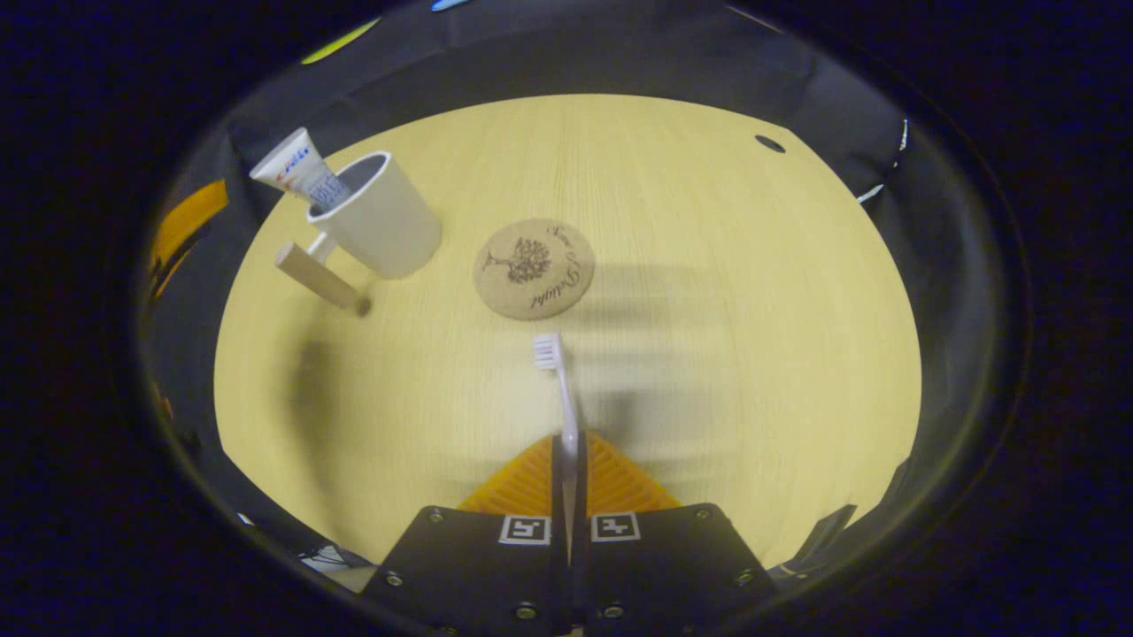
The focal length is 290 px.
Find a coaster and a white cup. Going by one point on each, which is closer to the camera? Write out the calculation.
Coaster: pixel (533, 271), depth ≈ 20.2 cm
White cup: pixel (383, 226), depth ≈ 15.3 cm
Compare the depths: 15.3 < 20.2
Closer to the camera: white cup
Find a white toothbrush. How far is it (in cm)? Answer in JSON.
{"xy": [549, 343], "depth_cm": 15.7}
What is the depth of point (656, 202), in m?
0.228
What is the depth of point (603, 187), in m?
0.238
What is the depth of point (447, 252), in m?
0.220
